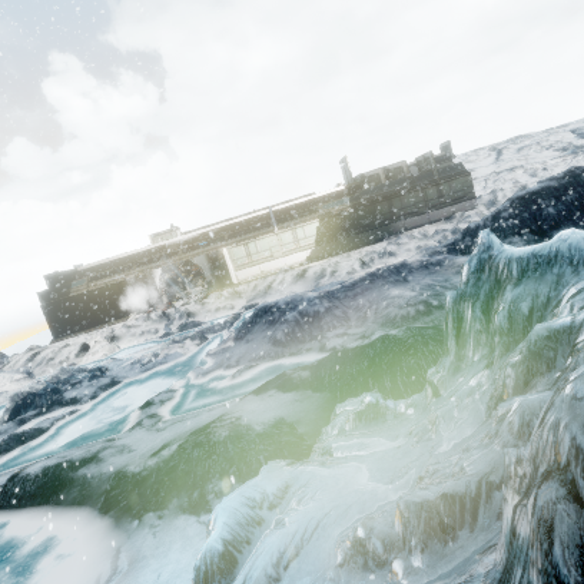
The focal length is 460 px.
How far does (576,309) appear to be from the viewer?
15.5ft

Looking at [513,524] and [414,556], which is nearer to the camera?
[513,524]

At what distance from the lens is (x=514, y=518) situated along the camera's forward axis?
2650 mm

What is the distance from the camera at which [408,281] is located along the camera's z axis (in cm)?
1786

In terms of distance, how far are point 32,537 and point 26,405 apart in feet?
34.4

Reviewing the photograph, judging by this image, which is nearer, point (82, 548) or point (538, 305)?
point (538, 305)

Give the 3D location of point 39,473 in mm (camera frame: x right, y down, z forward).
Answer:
(-6227, 4469, 11102)

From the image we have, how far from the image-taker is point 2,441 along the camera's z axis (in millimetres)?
14800

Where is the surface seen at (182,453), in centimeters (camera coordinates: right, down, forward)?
(-227, 335, 939)

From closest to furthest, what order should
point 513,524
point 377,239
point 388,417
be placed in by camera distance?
point 513,524
point 388,417
point 377,239

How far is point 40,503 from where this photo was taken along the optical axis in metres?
10.2

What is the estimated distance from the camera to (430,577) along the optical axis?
3.91 metres

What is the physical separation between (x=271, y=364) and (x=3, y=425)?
1100cm

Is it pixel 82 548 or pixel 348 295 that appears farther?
pixel 348 295

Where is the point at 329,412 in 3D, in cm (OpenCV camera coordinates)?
(80, 257, 966)

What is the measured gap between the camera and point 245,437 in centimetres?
912

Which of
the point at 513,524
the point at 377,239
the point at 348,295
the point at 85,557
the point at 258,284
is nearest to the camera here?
the point at 513,524

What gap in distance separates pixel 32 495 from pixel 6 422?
890 centimetres

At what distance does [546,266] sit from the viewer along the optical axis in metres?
5.48

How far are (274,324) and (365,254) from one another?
14.0 metres

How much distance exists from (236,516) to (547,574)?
4.96 m

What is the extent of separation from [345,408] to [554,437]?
22.4 feet

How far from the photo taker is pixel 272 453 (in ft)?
28.5
